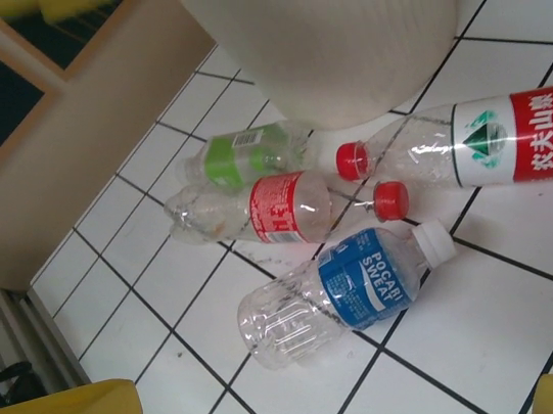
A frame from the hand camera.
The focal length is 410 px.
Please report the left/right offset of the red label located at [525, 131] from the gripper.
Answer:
right: 0.124 m
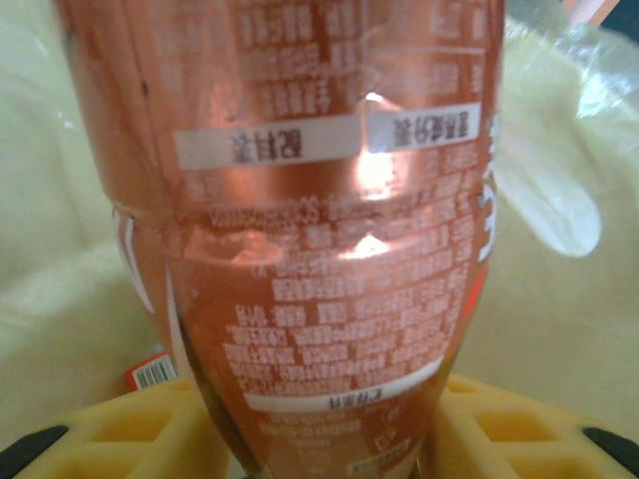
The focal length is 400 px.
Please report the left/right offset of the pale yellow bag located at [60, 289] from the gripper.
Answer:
left: 0.133 m
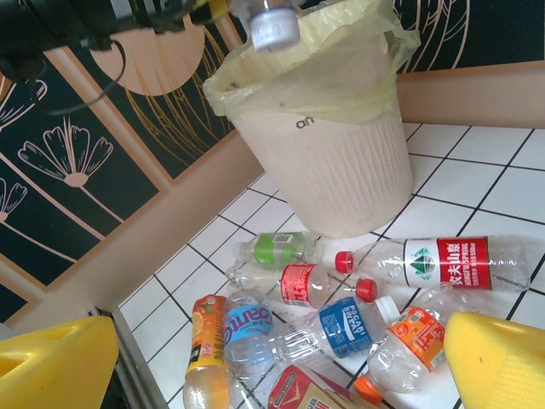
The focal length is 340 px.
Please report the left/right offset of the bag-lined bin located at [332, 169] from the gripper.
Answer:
right: 0.080 m
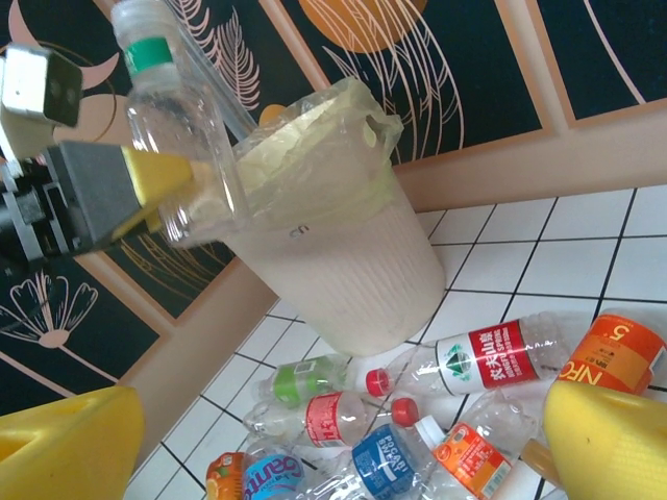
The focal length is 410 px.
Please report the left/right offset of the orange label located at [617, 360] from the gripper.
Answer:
right: 0.231 m
